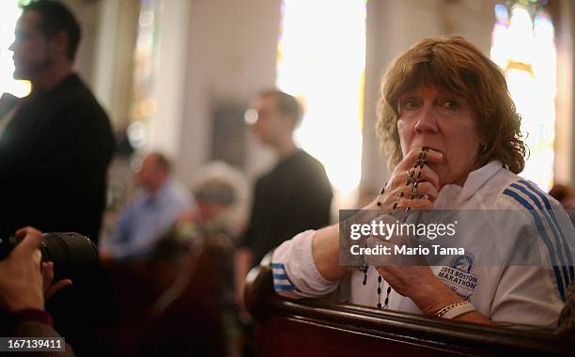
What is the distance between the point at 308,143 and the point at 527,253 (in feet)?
16.3

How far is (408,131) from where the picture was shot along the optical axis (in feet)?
4.31

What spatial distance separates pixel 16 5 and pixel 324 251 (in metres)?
1.48

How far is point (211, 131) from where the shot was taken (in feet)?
25.1

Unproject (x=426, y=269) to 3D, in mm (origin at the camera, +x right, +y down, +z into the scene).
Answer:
(267, 175, 1186)

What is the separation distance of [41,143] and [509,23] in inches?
59.3

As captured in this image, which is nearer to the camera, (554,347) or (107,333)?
(554,347)

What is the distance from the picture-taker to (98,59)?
8.19 metres

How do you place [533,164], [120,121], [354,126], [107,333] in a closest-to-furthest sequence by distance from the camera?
[533,164] < [107,333] < [354,126] < [120,121]

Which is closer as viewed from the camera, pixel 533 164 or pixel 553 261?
pixel 553 261

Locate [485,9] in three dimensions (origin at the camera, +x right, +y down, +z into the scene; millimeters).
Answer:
(563, -480, 1751)

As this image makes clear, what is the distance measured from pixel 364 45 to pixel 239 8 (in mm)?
2985

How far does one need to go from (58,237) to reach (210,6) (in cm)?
694

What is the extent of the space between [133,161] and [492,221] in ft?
21.7

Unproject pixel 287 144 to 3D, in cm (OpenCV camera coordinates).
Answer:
(0, -18, 318)

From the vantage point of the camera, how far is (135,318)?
4.47m

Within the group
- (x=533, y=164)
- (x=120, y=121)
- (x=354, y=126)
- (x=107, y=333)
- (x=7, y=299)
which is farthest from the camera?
(x=120, y=121)

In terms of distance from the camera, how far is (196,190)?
14.4ft

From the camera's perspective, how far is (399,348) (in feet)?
3.55

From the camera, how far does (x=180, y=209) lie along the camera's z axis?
496 centimetres

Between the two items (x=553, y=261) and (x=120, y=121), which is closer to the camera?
(x=553, y=261)

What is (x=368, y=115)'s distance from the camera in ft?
14.8

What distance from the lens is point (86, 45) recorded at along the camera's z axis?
8211 millimetres
